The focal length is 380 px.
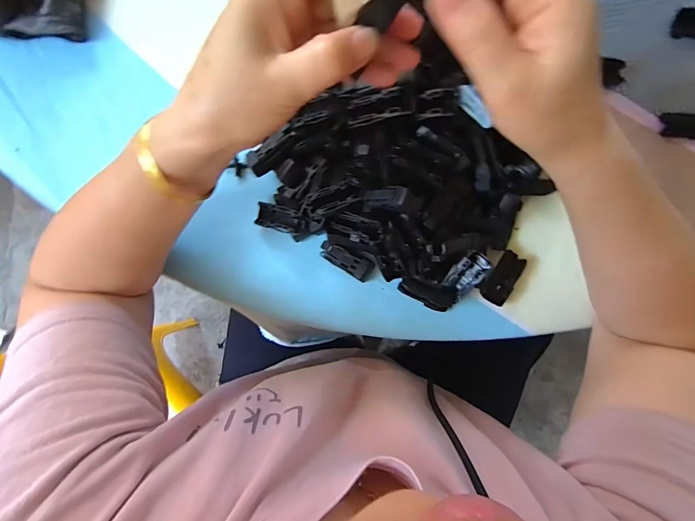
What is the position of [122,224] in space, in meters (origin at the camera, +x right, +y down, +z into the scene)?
(-0.143, -0.023, 0.241)

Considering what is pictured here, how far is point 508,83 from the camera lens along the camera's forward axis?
0.16 m

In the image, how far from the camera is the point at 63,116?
35.1 centimetres

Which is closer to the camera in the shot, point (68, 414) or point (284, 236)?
point (68, 414)

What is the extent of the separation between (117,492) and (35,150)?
1.076 ft

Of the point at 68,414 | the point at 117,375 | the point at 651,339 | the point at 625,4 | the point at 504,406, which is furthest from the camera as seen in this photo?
the point at 504,406

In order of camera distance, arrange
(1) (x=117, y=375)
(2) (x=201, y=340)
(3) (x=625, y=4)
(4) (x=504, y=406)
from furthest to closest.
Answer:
(2) (x=201, y=340) → (4) (x=504, y=406) → (3) (x=625, y=4) → (1) (x=117, y=375)

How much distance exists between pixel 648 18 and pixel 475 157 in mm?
237

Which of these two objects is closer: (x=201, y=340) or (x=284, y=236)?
(x=284, y=236)

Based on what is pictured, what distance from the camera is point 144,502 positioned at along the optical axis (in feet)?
0.60

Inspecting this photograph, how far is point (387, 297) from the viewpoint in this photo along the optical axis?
33.1 cm

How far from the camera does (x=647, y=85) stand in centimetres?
34.0

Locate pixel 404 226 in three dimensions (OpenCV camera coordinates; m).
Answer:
(0.044, -0.026, 0.292)

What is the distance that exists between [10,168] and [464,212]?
0.41 m

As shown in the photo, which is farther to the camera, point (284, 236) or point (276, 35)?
point (284, 236)

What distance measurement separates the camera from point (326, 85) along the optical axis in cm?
17.8

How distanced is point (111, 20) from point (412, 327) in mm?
398

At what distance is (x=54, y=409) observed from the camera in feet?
0.67

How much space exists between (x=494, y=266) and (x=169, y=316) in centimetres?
108.9

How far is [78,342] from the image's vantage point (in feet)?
0.79

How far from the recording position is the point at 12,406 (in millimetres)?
206

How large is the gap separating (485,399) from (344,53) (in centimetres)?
59.5

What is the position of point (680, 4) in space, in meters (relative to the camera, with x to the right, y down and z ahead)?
(0.299, -0.231, 0.341)
